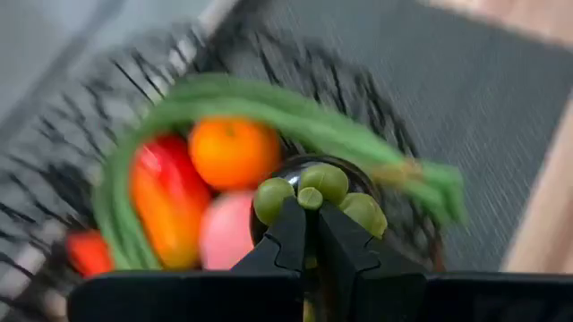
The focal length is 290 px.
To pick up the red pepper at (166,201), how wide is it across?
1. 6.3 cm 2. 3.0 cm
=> 1
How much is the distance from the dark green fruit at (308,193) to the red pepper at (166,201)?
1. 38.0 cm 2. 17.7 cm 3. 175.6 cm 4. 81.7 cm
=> 2
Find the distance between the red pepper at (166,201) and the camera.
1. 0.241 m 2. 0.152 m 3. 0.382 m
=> 1
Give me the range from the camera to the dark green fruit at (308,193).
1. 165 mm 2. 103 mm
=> 2
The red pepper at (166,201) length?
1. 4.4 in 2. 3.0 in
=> 1
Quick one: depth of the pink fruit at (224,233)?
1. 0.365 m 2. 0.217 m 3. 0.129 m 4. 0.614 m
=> 2
